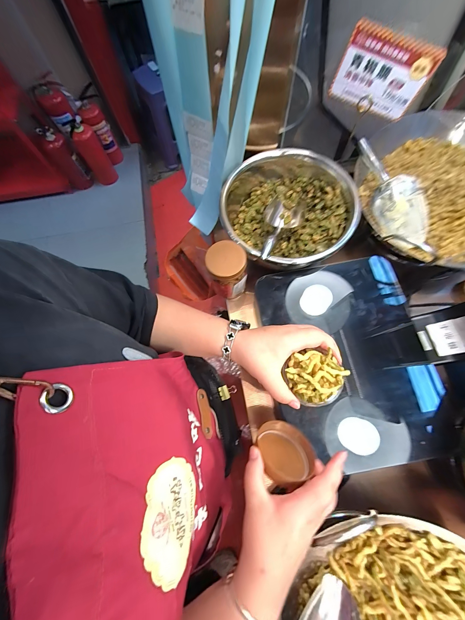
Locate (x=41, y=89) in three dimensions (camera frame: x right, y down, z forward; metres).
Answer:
(-0.844, -0.976, 1.025)

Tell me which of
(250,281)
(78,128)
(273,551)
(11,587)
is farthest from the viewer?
(78,128)

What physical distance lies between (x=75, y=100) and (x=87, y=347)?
4.998 ft

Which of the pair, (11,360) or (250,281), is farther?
(250,281)

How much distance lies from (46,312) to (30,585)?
159 millimetres

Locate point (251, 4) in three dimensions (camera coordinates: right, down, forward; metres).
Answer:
(0.023, -0.360, 0.273)

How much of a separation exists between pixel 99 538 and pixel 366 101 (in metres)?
0.662

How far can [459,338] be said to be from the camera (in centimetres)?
39.5

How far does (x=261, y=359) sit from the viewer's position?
295 mm

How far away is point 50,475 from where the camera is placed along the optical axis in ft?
0.493

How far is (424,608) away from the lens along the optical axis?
0.949 ft

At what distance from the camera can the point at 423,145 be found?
49.6 centimetres

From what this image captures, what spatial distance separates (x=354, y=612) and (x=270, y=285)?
50.5 centimetres

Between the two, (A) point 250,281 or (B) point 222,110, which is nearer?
(B) point 222,110

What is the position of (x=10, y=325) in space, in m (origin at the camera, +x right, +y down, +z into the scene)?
(-0.150, 0.010, 0.156)

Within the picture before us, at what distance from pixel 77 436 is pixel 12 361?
0.224ft

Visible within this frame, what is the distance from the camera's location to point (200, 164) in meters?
0.503

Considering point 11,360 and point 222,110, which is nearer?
point 11,360

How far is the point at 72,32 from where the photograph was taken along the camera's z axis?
0.567m

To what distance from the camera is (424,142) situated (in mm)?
495

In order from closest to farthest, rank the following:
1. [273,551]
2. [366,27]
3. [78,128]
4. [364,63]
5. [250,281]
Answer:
[273,551] → [366,27] → [364,63] → [250,281] → [78,128]

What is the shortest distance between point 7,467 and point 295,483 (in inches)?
10.70

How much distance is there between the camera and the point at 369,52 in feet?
1.150
